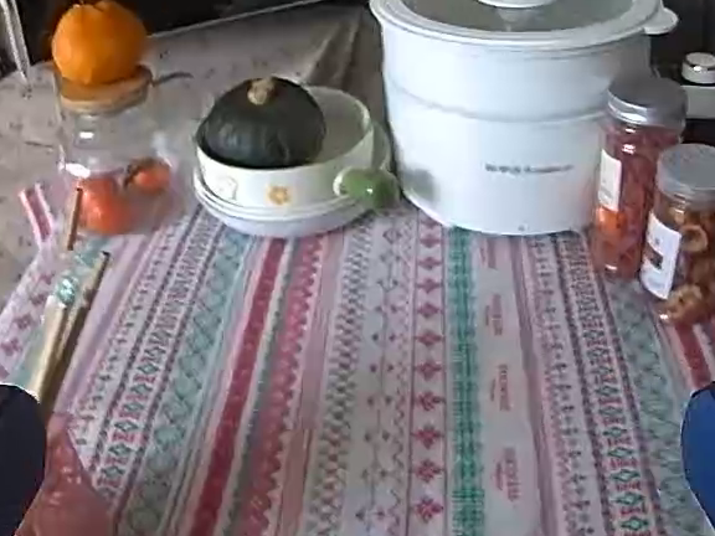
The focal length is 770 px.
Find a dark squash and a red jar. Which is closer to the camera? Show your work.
Dark squash: pixel (269, 123), depth ≈ 61.3 cm
Red jar: pixel (648, 107), depth ≈ 49.5 cm
Compare the depths: 49.5 < 61.3
Closer: red jar
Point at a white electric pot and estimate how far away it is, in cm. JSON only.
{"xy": [497, 78], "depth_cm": 53.2}
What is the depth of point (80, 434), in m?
0.455
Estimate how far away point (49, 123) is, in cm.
76.8
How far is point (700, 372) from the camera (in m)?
0.468
